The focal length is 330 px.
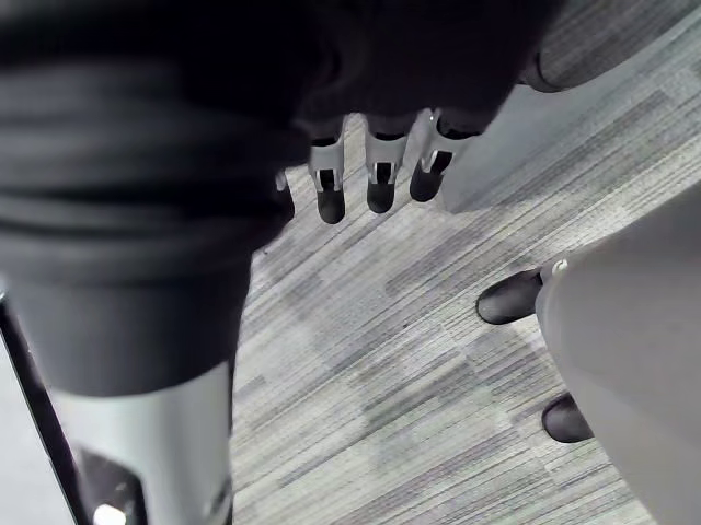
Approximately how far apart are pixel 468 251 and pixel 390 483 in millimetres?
447

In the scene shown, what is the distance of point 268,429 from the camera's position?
70.3 cm

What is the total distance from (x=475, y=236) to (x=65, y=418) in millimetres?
598

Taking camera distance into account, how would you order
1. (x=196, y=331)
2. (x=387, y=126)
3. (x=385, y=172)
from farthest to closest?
(x=385, y=172) > (x=387, y=126) > (x=196, y=331)

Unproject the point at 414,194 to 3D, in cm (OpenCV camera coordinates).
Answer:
(3.9, -4.3, 17.5)

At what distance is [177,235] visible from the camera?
0.053 metres

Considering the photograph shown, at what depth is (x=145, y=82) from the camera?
45 mm

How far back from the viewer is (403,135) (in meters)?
0.148

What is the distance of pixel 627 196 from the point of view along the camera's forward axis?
0.505 m

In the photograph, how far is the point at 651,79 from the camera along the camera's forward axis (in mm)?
499

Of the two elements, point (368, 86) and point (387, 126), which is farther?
point (387, 126)

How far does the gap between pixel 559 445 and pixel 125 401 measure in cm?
65.4

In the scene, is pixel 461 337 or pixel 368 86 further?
pixel 461 337

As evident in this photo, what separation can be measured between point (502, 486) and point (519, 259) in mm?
377

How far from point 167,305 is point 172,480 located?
0.034 meters

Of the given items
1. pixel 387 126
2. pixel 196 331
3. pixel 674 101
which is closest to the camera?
pixel 196 331

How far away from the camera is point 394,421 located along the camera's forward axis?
61.1 centimetres

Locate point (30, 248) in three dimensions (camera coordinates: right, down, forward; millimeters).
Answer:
(-48, -4, 50)

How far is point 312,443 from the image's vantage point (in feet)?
2.181

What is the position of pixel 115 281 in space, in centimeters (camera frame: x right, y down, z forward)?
(-3.5, 0.1, 5.2)

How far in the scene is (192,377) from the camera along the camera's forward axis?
6.1 cm

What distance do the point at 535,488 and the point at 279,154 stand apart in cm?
68.0
